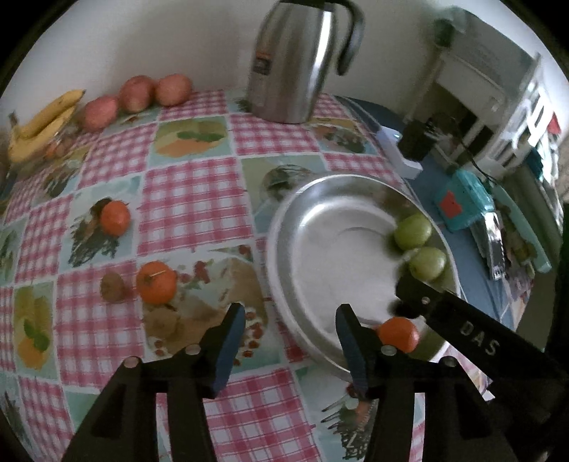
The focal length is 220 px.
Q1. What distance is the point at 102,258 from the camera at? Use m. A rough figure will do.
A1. 0.17 metres

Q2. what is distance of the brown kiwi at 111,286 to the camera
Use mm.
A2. 141 millimetres

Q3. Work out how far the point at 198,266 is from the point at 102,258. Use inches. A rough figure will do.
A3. 4 inches

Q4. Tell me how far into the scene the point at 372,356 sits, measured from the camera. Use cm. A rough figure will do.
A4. 7 centimetres

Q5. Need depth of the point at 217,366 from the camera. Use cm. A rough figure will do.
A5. 7 centimetres

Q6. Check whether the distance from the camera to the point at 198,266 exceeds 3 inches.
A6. Yes

